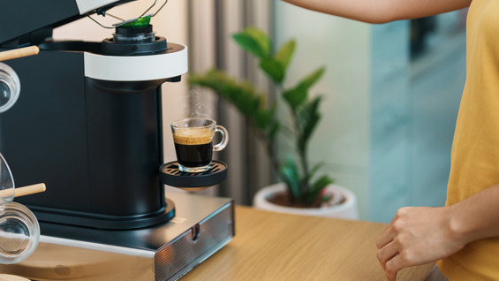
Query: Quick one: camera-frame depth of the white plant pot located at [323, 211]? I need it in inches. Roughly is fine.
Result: Roughly 77 in.
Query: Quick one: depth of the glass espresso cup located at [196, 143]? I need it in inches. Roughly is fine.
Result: Roughly 44 in.
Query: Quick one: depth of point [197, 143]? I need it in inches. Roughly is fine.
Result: Roughly 44 in.
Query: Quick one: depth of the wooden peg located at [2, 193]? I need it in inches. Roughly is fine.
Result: Roughly 39 in.
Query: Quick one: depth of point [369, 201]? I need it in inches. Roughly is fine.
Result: Roughly 87 in.
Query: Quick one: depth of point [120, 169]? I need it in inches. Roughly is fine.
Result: Roughly 45 in.
